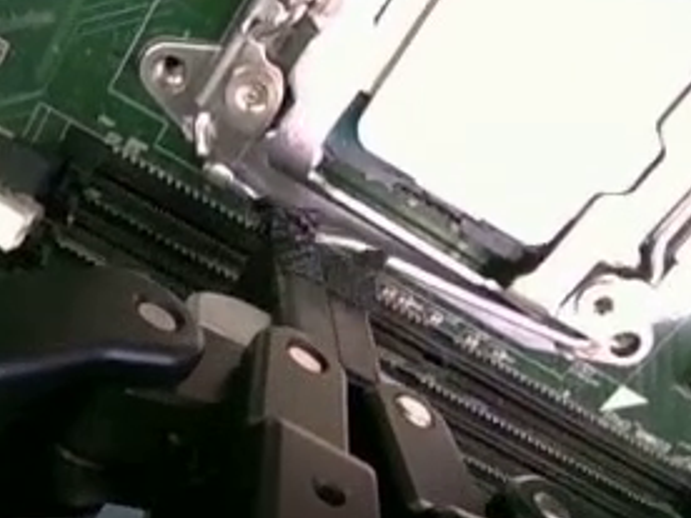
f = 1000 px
Of point (204, 456) and point (406, 126), which sits deeper in the scene? Tell me briefly. Answer: Point (406, 126) sits farther back.
distance camera point (111, 136)
Roughly is fine. Tell me briefly. Answer: 16 cm from the camera.
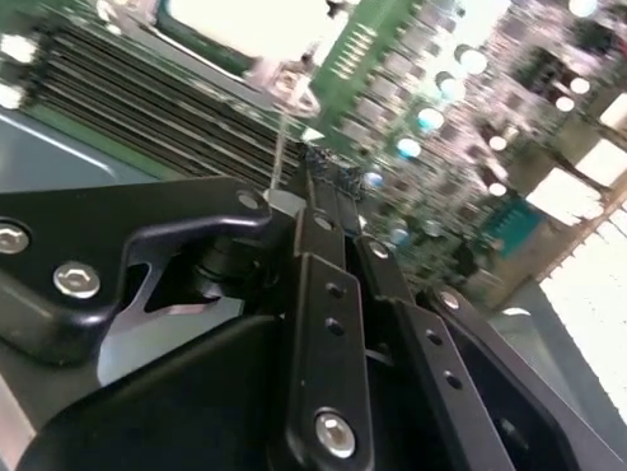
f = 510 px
distance camera point (378, 10)
Roughly is fine. Tell me briefly. Answer: 19 cm from the camera.
